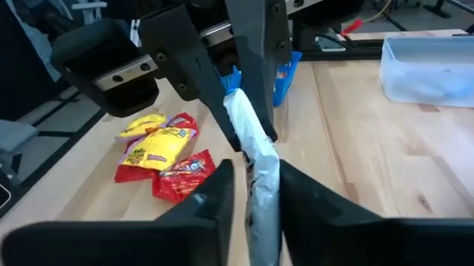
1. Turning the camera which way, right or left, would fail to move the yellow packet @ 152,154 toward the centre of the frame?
right
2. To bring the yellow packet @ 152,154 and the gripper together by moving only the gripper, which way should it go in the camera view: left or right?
left
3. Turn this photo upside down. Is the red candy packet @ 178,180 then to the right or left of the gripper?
right
